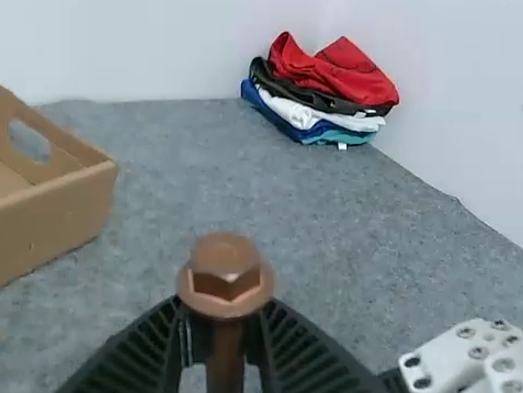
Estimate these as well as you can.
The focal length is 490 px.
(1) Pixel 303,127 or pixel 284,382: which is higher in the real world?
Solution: It's pixel 284,382.
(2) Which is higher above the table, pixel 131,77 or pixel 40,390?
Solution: It's pixel 131,77.
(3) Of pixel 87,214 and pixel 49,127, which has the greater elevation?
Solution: Pixel 49,127 is higher.
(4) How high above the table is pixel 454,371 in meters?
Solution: Its height is 0.162 m.
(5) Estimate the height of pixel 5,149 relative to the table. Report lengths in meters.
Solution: It's 0.015 m up.
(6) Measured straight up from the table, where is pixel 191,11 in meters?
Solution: Its height is 0.111 m.
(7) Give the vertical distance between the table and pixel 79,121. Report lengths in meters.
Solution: It's 0.000 m up.
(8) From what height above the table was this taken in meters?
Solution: The camera is at 0.256 m.
